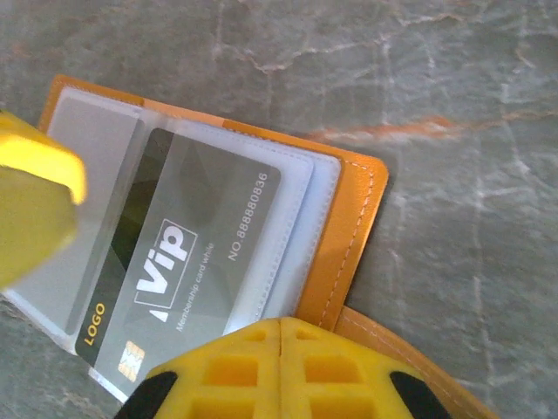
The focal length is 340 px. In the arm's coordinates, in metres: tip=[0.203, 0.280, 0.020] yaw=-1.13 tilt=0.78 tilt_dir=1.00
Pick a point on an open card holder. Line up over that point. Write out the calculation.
Open card holder: pixel (349, 218)
Spot straight below the gripper: (294, 331)
Offset right in the image: about 0.019 m
Offset up in the image: about 0.032 m
Image right, in the arm's axes = (cos(yaw), sin(yaw)) = (cos(-1.13), sin(-1.13)) = (0.427, -0.904)
Image up, in the arm's axes = (-sin(yaw), cos(yaw)) = (0.904, 0.427)
Move = offset right * image right + offset up * image up = 0.019 * (0.427, -0.904) + 0.032 * (0.904, 0.427) = (0.037, -0.004) m
Target = tip + move = (0.203, 0.280) + (0.037, -0.004) = (0.240, 0.276) m
Distance to move = sqrt(0.037^2 + (-0.004)^2) = 0.037 m
Lined up already (within 0.02 m)? 0.037 >= 0.02, so no
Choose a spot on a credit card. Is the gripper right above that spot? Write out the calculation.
Credit card: pixel (192, 244)
Spot straight below the gripper: (294, 331)
Offset right in the image: about -0.028 m
Offset up in the image: about 0.025 m
Image right, in the arm's axes = (cos(yaw), sin(yaw)) = (cos(-1.13), sin(-1.13)) = (0.427, -0.904)
Image up, in the arm's axes = (-sin(yaw), cos(yaw)) = (0.904, 0.427)
Move = offset right * image right + offset up * image up = -0.028 * (0.427, -0.904) + 0.025 * (0.904, 0.427) = (0.011, 0.036) m
Target = tip + move = (0.203, 0.280) + (0.011, 0.036) = (0.214, 0.316) m
Distance to move = sqrt(0.011^2 + 0.036^2) = 0.038 m
Lined up (within 0.02 m)? 0.038 >= 0.02, so no
